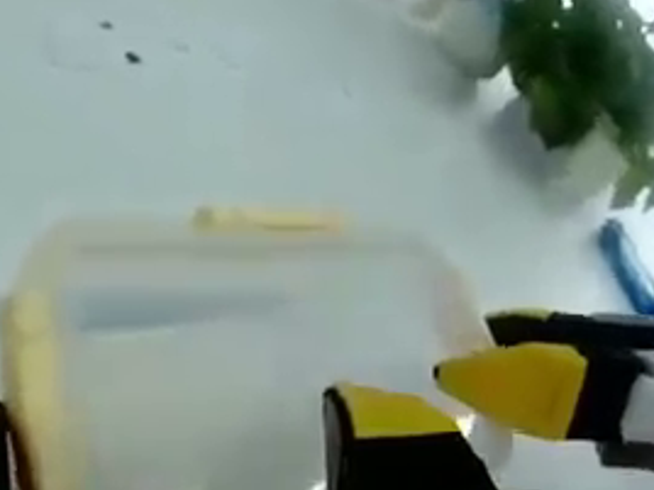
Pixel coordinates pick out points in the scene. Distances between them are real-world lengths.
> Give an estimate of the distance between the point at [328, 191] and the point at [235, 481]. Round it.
20cm.
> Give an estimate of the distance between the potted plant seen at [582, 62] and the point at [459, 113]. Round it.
17cm.
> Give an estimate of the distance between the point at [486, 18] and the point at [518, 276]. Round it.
42cm.
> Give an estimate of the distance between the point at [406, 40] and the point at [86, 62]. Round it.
50cm.
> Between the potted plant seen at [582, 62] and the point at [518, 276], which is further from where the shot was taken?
The potted plant seen at [582, 62].
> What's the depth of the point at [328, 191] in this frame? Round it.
33cm.
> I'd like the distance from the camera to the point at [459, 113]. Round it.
60cm.
